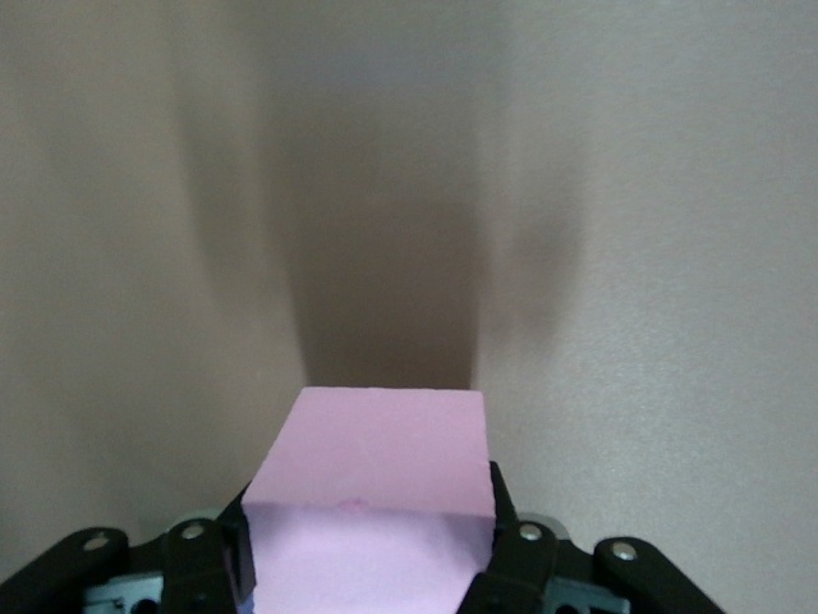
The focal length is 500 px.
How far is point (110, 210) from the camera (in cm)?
20.5
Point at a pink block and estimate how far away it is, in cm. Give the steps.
Pixel: (367, 502)
Edge pixels: (243, 500), (492, 500)
Size in pixels = 492 − 243 = 249 px
True size ≈ 5.7 cm
Distance from the camera = focal length × true size / size in pixels = 500 × 5.7 / 249 = 11.4 cm
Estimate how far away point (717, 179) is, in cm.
15.6
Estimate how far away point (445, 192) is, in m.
0.175
